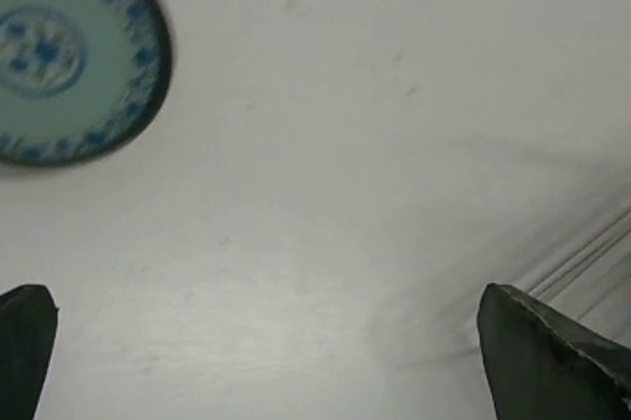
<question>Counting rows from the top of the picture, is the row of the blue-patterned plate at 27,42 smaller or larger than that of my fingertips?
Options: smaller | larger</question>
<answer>smaller</answer>
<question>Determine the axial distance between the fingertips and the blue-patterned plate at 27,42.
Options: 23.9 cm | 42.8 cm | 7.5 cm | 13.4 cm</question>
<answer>23.9 cm</answer>
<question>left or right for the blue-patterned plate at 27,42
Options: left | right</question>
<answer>left</answer>
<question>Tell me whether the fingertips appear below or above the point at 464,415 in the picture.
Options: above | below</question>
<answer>above</answer>
